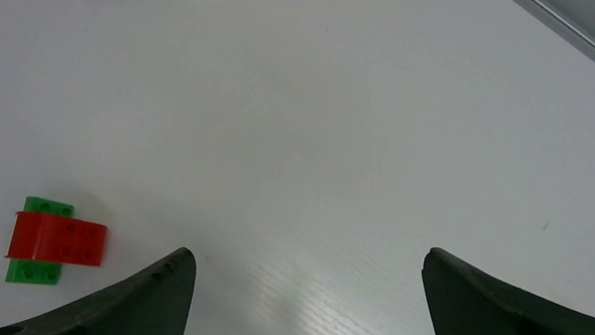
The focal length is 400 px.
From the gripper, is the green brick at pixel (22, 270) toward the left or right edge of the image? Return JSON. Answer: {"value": "left"}
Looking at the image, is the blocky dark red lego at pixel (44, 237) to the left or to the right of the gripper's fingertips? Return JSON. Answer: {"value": "left"}
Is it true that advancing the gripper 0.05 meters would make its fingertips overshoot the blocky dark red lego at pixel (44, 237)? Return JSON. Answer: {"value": false}
